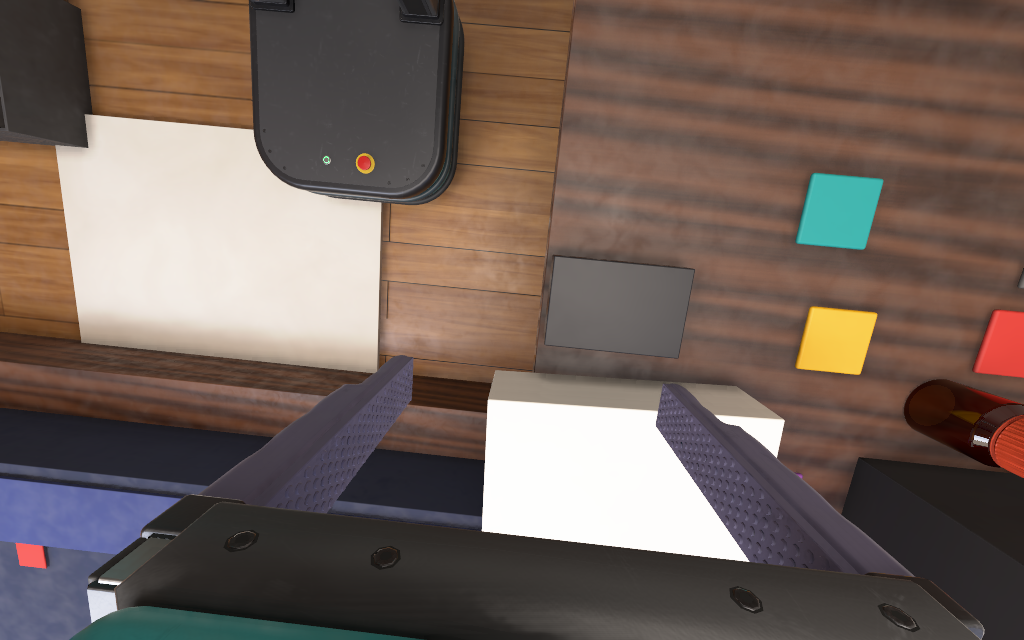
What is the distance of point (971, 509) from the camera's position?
0.470m

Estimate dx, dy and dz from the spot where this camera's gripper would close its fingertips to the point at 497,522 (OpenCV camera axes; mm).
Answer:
(-31, 222, 295)

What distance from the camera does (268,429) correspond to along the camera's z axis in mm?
1166

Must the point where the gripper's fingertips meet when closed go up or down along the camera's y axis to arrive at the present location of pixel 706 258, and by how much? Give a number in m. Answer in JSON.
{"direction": "up", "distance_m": 0.121}

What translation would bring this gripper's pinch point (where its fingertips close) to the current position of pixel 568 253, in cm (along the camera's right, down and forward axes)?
(6.6, -12.9, 33.2)

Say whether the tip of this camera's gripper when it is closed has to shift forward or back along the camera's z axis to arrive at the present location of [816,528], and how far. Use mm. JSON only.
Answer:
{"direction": "back", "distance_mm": 106}

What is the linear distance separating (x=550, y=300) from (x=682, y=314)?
0.172 metres

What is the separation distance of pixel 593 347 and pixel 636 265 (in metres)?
0.120

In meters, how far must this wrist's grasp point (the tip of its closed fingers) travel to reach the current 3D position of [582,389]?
0.326

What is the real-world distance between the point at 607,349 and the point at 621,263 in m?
0.114

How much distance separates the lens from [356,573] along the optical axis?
0.060 metres

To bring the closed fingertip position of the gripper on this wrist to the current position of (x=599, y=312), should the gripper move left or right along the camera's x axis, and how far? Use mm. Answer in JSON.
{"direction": "right", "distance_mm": 102}

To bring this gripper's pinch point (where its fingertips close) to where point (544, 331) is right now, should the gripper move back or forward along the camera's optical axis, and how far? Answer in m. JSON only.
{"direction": "forward", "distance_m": 0.338}

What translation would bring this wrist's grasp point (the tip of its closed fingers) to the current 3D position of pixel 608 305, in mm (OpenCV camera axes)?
(114, -56, 304)

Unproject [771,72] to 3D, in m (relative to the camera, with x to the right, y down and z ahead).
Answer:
(0.321, -0.306, 0.483)

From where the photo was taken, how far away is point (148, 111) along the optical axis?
1.229 meters

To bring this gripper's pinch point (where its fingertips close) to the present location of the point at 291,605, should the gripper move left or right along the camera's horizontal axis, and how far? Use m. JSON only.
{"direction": "left", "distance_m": 0.043}

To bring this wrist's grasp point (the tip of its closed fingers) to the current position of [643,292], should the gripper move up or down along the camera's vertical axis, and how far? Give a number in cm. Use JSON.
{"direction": "up", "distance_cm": 7.3}

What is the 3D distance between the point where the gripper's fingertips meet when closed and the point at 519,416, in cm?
27.6

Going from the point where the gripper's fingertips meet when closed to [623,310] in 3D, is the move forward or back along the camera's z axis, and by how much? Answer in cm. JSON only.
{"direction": "forward", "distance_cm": 30.5}
